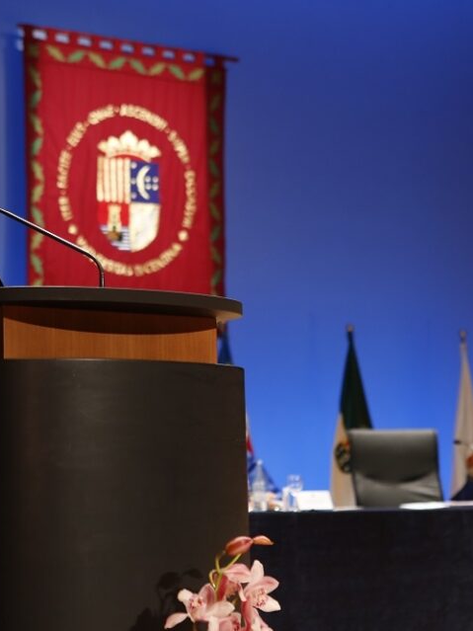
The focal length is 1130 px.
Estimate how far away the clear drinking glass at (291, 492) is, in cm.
468.8
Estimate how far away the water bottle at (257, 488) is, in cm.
506.6
